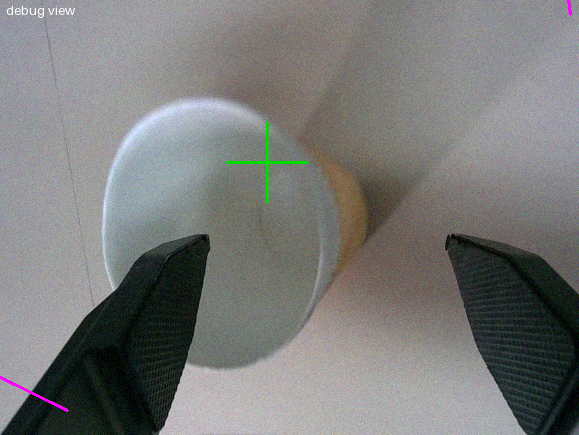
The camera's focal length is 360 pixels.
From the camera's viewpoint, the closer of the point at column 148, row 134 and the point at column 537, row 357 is the point at column 537, row 357.
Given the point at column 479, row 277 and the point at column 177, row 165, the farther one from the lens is the point at column 177, row 165.
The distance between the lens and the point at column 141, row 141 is ten centimetres.
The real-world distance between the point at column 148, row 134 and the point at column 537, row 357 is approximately eleven centimetres.
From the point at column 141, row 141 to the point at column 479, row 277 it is ten centimetres.
